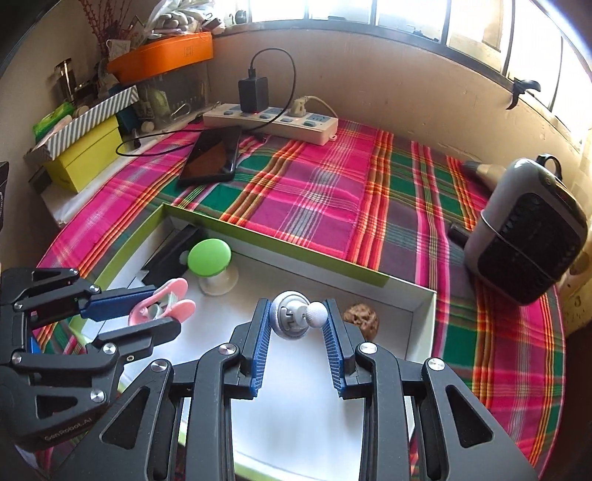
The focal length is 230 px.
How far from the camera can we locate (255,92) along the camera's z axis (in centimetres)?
31.7

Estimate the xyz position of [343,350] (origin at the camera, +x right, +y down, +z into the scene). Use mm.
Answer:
(18, 38, 77)

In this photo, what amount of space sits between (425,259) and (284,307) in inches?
6.23

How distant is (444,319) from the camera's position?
6.17 inches

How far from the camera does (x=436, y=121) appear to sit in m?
0.338

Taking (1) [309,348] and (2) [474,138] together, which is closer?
(1) [309,348]

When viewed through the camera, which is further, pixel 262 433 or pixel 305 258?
pixel 305 258

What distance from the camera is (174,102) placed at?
39.4 cm

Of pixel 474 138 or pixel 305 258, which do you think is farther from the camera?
pixel 474 138

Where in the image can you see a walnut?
(361,320)

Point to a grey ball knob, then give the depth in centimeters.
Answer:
[292,320], 10.8 centimeters

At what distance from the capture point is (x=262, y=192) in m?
0.246

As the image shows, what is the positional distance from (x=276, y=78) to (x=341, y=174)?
0.335 m

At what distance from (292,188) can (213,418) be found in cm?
23.5

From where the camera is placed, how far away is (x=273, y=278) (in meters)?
0.179

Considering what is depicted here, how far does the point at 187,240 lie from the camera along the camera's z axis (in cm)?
17.0

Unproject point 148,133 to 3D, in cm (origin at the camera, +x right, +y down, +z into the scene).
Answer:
(-33.7, -26.6, 39.7)

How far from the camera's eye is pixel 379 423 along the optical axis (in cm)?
4.5

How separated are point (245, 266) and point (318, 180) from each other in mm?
137
